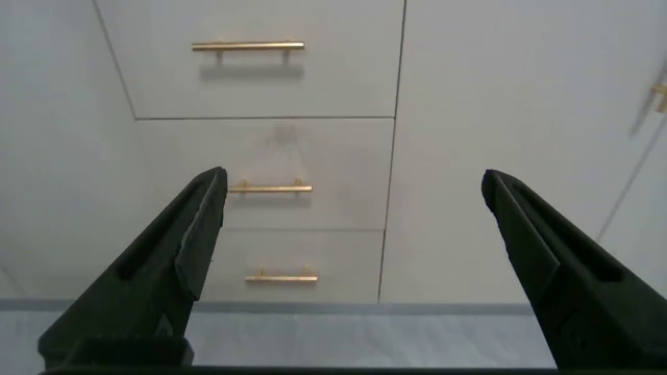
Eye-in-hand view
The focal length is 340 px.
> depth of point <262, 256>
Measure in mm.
Approximately 688 millimeters.
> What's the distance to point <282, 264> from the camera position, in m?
Maybe 0.698 meters.
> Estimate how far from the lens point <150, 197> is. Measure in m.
The depth is 0.615 meters.
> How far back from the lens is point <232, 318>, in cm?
It's roughly 88.0 centimeters from the lens.
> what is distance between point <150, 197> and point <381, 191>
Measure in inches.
~16.4 inches
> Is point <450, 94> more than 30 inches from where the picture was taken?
no
